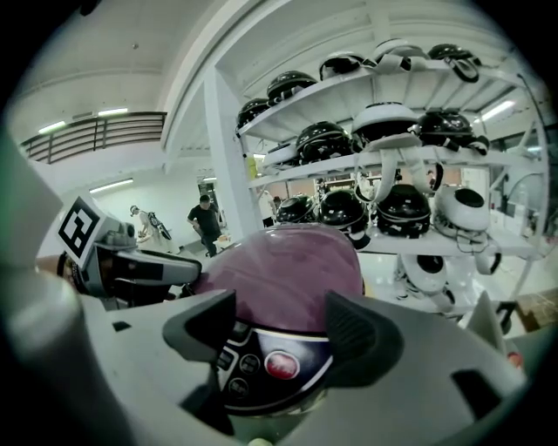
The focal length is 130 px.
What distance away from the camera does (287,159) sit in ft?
2.54

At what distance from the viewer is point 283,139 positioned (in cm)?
120.5

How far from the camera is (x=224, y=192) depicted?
1.01 metres

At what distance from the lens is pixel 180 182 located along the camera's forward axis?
11.177ft

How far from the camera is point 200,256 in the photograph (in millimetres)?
3176

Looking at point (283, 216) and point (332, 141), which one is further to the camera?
point (283, 216)

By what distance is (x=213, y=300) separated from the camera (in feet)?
0.22

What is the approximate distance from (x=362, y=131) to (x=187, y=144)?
3.40 m

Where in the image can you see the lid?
[288,269]

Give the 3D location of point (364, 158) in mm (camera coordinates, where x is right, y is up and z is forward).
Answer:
(370, 284, 476)

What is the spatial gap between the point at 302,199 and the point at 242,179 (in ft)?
1.68

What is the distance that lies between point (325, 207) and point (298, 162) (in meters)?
0.35

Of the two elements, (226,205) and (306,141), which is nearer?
(306,141)

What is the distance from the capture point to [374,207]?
0.73 metres

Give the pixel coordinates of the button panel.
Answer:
(275, 366)

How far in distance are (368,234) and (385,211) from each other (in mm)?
159

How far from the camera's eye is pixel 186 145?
236.2 cm

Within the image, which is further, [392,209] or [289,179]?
[289,179]

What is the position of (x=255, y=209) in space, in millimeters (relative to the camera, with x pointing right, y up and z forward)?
(-193, 126, 1076)
